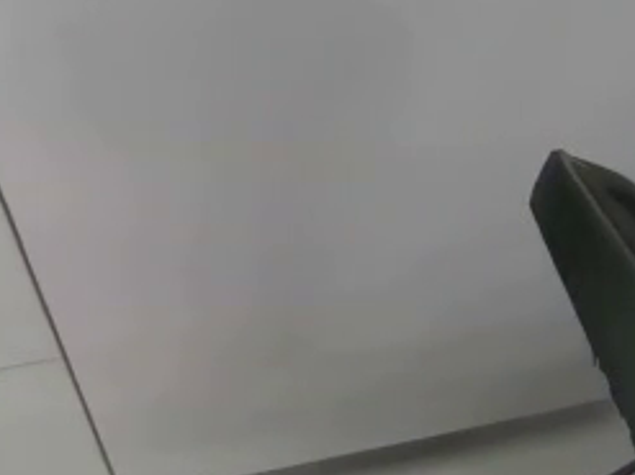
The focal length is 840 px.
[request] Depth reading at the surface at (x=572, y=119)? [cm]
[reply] 41.4cm
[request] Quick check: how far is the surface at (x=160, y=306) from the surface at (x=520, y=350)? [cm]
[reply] 27.9cm
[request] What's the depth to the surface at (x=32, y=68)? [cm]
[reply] 29.1cm
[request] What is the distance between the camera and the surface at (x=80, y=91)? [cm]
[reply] 30.6cm
